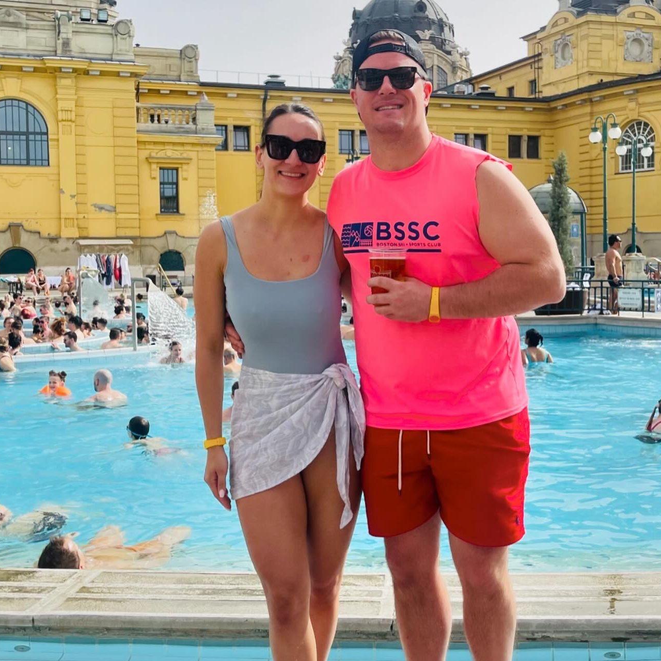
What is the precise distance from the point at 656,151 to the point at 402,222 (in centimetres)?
3793

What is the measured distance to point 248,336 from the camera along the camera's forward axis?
273 cm

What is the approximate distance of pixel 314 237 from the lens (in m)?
2.78

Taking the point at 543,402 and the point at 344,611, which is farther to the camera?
the point at 543,402

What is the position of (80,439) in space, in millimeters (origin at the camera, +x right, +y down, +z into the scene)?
(-3145, 1374, 10669)

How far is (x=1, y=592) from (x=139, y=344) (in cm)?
1352

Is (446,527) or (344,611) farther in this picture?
(344,611)

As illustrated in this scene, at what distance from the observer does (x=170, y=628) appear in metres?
3.74

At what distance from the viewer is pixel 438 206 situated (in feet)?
8.59

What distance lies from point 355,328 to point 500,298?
1.91 feet

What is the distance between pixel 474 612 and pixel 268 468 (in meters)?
0.83

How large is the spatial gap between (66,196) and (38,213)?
130 centimetres

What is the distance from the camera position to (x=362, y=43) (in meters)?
2.79

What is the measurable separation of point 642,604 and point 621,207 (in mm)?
37155

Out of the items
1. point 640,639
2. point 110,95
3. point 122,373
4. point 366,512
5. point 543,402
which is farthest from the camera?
point 110,95

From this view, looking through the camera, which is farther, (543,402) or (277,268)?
(543,402)

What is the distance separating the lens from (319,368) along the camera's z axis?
8.92 feet

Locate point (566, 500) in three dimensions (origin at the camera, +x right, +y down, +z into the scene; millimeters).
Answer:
(2331, 1678, 8167)

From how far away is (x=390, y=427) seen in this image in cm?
273

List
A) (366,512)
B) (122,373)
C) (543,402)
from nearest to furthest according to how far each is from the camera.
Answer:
(366,512) < (543,402) < (122,373)

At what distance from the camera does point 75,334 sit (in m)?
16.6

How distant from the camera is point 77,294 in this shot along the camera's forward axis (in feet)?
79.8

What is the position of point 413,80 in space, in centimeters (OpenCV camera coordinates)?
(27, -81, 267)
